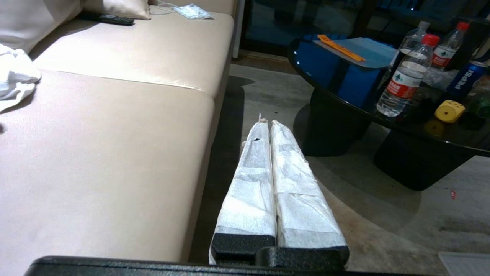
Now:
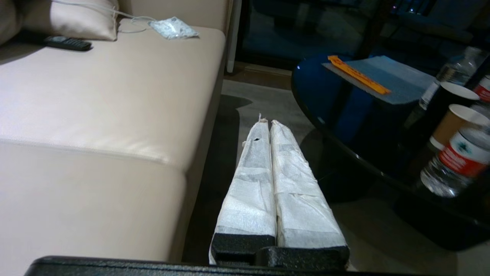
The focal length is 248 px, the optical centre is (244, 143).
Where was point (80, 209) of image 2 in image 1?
[154, 104]
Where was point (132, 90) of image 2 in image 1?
[170, 50]
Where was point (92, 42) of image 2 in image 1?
[134, 19]
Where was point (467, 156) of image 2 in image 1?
[400, 83]
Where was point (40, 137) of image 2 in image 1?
[116, 72]
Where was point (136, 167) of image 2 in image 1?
[182, 90]
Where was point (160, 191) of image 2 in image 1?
[199, 102]
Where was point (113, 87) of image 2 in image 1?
[156, 48]
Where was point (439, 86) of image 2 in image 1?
[399, 52]
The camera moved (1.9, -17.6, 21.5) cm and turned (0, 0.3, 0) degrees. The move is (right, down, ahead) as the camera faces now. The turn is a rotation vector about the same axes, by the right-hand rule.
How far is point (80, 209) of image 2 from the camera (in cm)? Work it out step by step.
Match in image 1: (154, 104)
Lens distortion: small
Corrected for the turn = (154, 104) rotated by (0, -0.3, 0) degrees = (153, 104)
Parallax in y = 104 - 209 = -105 px
Pixels from centre = 104 - 143 = -39 px
Depth = (focal length * move down - pixels from centre * move ahead) / parallax = (248 * (-17.6) - (-39) * 21.5) / (-105) = (-4364.8 - (-838.5)) / (-105) = -3526.3 / (-105) = 33.6 cm
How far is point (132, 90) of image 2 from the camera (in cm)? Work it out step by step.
Match in image 1: (170, 50)
Lens distortion: small
Corrected for the turn = (170, 50) rotated by (0, -0.3, 0) degrees = (169, 50)
Parallax in y = 50 - 90 = -40 px
Pixels from centre = 50 - 143 = -93 px
Depth = (focal length * move down - pixels from centre * move ahead) / parallax = (248 * (-17.6) - (-93) * 21.5) / (-40) = (-4364.8 - (-1999.5)) / (-40) = -2365.3 / (-40) = 59.1 cm
